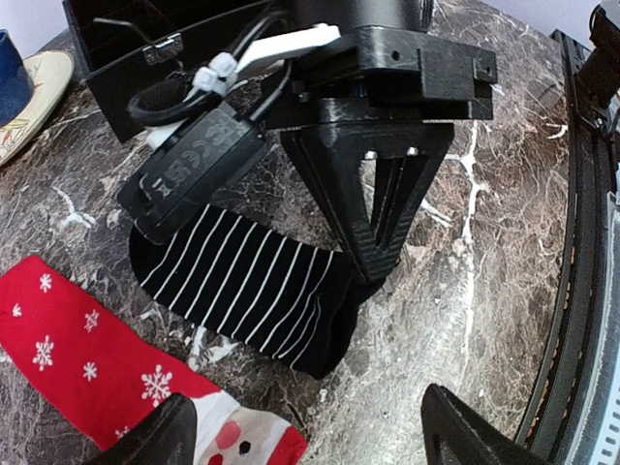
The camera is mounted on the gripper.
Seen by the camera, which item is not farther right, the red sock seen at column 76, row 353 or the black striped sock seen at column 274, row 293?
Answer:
the red sock
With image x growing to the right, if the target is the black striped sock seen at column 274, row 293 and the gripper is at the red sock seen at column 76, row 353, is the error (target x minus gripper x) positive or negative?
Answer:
positive
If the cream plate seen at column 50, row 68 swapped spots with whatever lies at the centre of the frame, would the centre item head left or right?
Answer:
left
